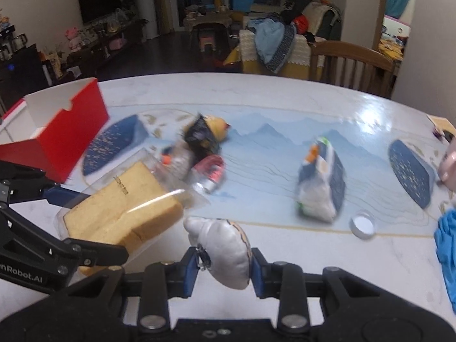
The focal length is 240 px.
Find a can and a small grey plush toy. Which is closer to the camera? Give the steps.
Can: at (211, 173), depth ≈ 33.7 cm
Small grey plush toy: at (227, 251), depth ≈ 12.2 cm
Comparison: 12.2 < 33.7
Answer: small grey plush toy
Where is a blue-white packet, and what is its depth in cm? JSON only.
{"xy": [323, 176], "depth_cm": 25.6}
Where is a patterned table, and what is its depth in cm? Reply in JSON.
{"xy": [262, 93], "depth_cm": 52.7}
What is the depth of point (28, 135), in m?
0.49
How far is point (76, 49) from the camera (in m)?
2.33
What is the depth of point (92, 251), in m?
0.15
